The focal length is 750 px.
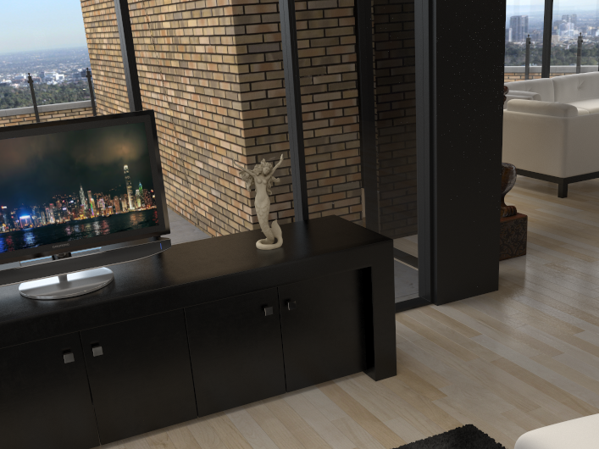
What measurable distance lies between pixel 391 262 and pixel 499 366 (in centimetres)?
84

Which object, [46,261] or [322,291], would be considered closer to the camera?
[46,261]

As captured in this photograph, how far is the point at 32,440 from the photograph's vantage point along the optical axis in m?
3.17

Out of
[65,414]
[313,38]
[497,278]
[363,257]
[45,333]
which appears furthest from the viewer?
[497,278]

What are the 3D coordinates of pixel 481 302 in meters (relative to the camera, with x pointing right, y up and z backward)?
(1.17, -0.50, -4.75)

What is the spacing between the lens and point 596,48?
10173mm

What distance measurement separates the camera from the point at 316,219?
4108 mm

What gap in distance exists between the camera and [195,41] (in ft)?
12.6

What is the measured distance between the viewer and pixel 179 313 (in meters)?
3.34

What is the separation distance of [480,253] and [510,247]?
81 centimetres

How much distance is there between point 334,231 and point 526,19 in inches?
268

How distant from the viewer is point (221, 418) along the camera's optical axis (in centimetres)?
354

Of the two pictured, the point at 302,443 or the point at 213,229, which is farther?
the point at 213,229

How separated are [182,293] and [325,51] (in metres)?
1.67

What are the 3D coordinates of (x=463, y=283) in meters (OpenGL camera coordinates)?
(1.05, -0.38, -4.79)

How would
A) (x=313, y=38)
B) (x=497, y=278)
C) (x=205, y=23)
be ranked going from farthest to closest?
(x=497, y=278) → (x=313, y=38) → (x=205, y=23)

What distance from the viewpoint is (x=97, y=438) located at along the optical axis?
3294 mm

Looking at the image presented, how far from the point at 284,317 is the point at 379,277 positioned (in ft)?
1.66

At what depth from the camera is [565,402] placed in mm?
3453

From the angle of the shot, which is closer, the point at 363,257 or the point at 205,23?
the point at 363,257

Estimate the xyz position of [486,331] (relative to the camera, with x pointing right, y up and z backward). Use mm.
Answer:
(1089, -622, -4301)

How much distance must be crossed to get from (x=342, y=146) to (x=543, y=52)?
6.43 metres

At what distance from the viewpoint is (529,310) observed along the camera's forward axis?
15.0ft
